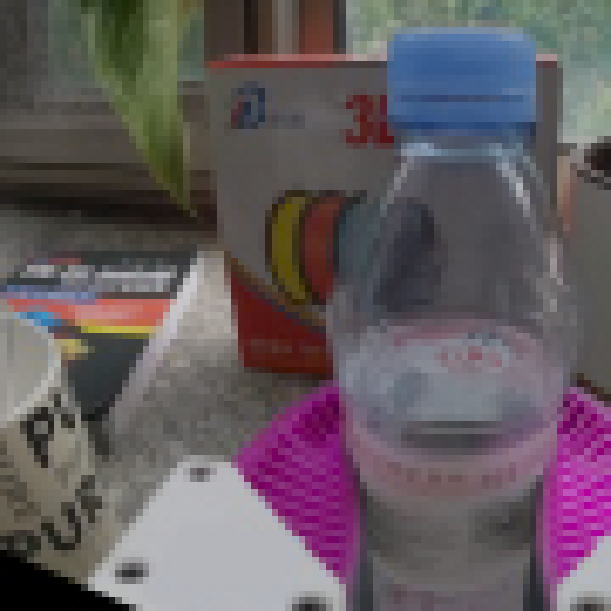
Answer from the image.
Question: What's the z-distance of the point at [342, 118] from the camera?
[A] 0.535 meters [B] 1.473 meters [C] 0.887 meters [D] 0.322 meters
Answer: [D]

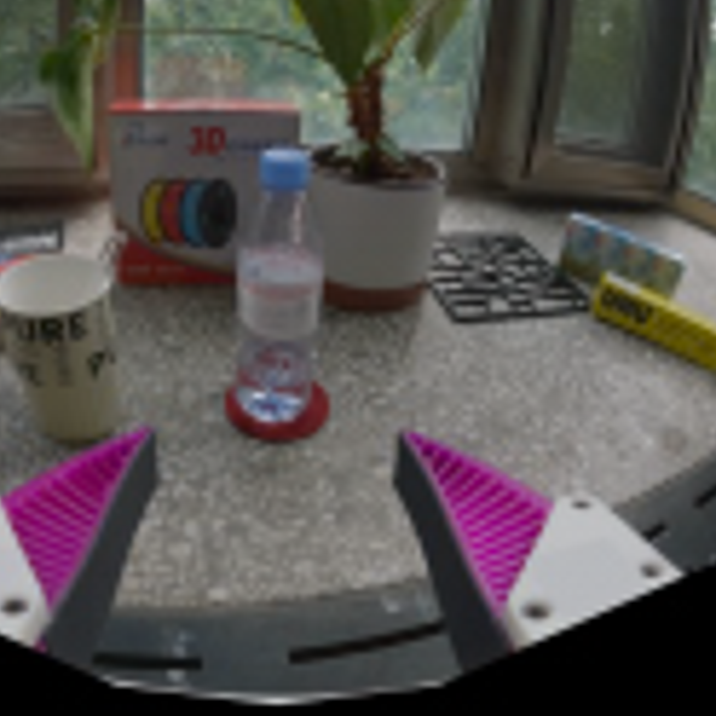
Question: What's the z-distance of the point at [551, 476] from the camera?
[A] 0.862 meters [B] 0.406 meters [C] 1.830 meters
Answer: [B]

